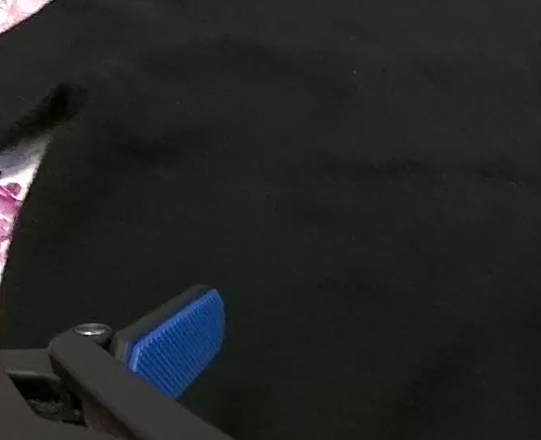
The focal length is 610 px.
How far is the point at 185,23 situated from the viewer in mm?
298

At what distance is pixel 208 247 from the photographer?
0.690 feet

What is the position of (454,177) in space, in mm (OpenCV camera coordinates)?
(64, -15, 205)

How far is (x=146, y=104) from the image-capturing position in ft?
0.805

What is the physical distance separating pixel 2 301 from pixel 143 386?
142mm

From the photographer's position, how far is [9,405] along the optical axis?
76 mm

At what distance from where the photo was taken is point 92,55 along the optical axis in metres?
0.297

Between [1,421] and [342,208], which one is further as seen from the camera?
[342,208]

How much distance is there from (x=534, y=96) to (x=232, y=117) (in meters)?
0.122

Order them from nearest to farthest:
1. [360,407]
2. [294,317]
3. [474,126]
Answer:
1. [360,407]
2. [294,317]
3. [474,126]

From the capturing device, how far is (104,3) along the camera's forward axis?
12.77 inches

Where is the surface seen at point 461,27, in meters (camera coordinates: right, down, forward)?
(0.087, -0.090, 0.263)

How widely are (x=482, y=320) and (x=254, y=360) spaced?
69 mm

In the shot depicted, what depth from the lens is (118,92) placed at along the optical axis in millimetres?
245

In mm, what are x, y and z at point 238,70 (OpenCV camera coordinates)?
(-15, -63, 256)

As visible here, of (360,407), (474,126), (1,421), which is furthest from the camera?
(474,126)

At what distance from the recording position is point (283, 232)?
0.681ft

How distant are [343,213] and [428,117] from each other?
0.054m

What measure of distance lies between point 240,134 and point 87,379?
162 millimetres

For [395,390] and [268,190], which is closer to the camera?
[395,390]

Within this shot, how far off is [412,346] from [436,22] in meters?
0.165

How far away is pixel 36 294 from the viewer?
0.674 feet

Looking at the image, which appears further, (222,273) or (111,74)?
(111,74)
